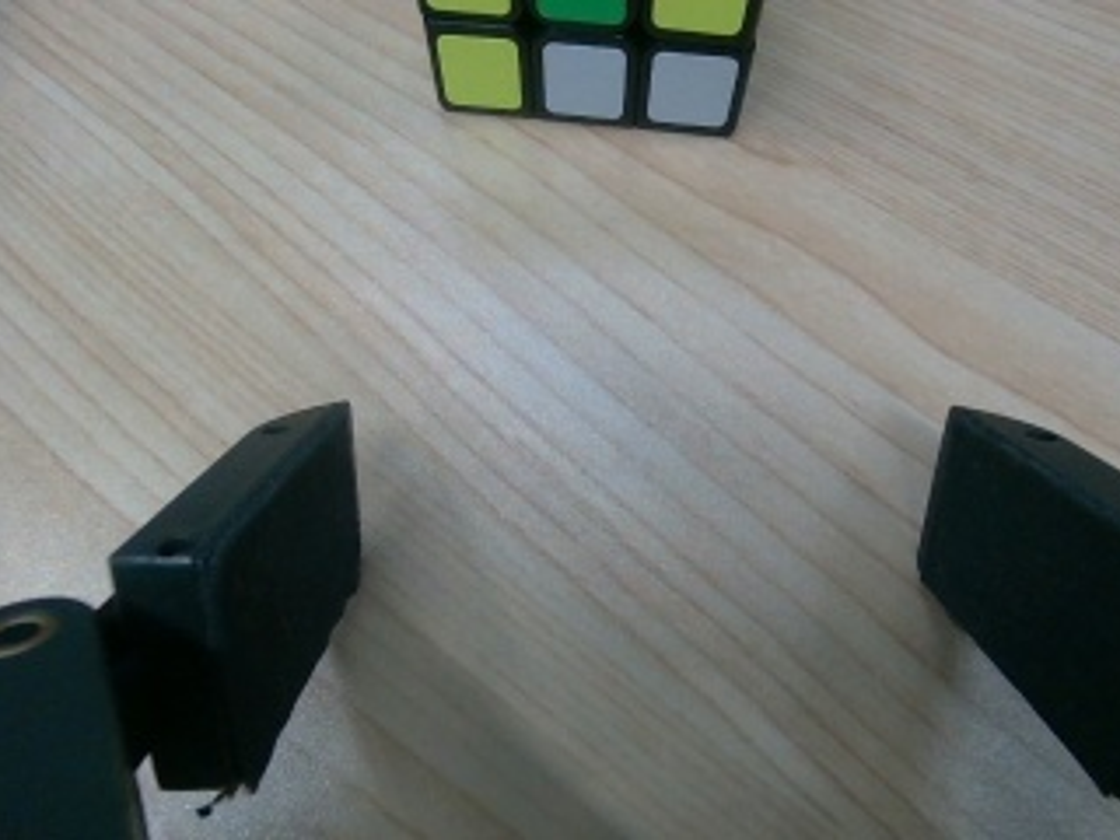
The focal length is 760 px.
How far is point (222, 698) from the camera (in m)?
0.06
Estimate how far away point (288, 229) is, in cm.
13.0
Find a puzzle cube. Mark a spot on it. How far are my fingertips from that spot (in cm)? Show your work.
Where the fingertips would meet: at (625, 463), depth ≈ 11.2 cm
Puzzle cube: at (610, 61), depth ≈ 13.0 cm
Forward = object depth − fingertip depth = 13.0 − 11.2 = 1.8 cm
Right of the fingertips ≈ -0.1 cm
Down from the fingertips ≈ -6.8 cm
Straight-line distance = √(forward² + right² + down²) = √(1.8² + (-0.1)² + (-6.8)²) = 7.0 cm
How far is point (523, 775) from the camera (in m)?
0.09
